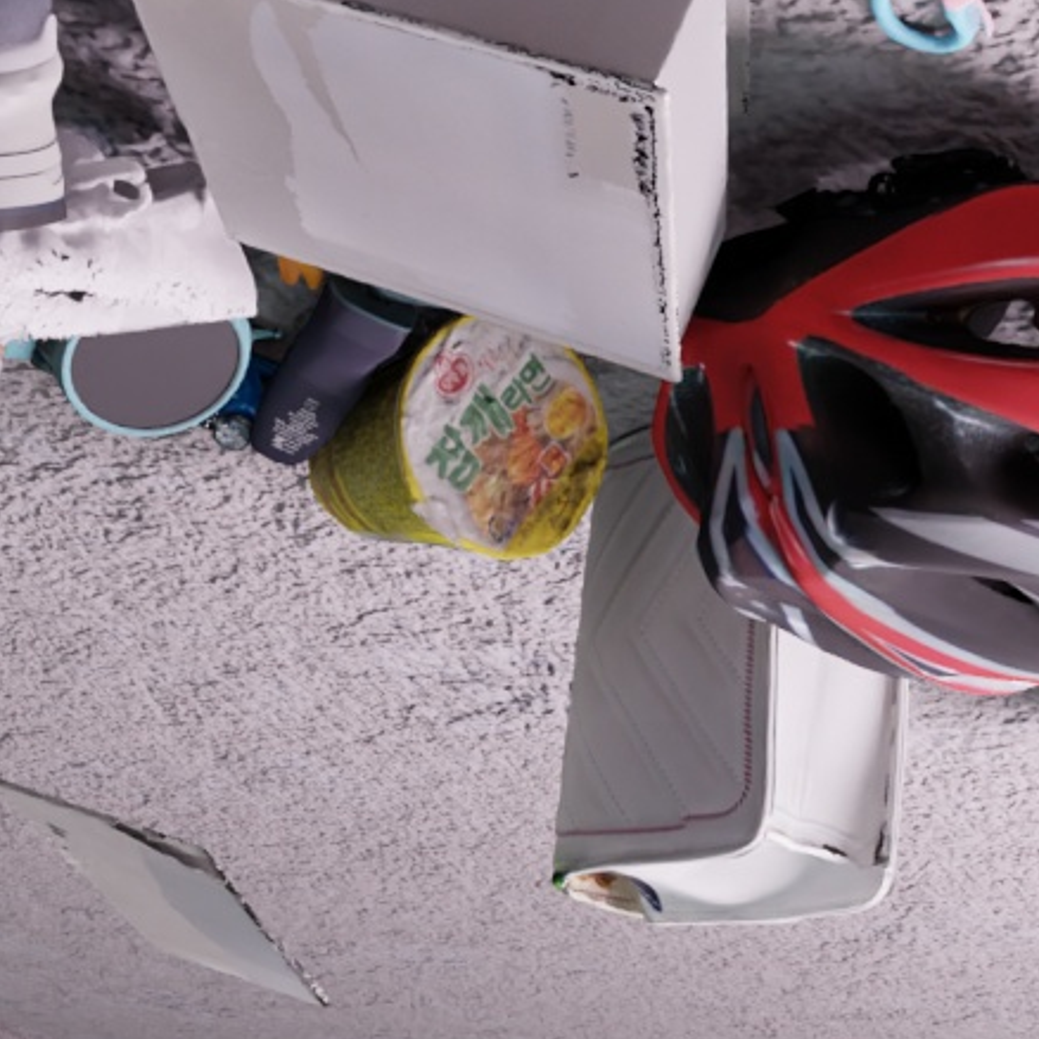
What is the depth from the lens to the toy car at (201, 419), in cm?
92.8
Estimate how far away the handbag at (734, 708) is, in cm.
90.6
